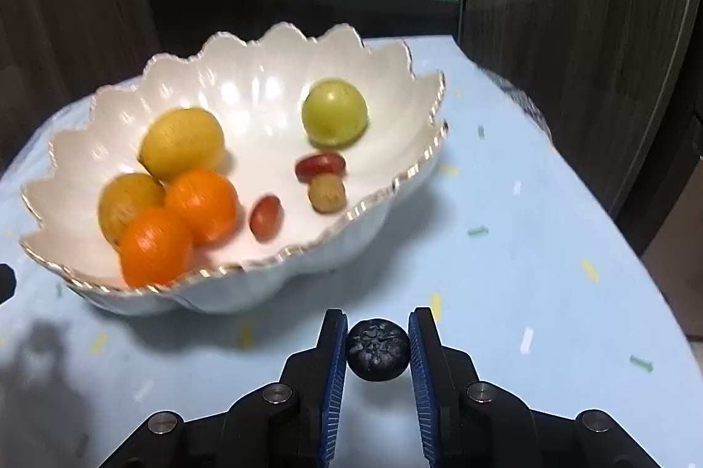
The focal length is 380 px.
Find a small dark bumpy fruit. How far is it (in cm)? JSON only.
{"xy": [377, 348], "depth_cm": 11.0}
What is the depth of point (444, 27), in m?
0.487
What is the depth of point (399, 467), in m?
0.133
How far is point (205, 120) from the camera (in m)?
0.231
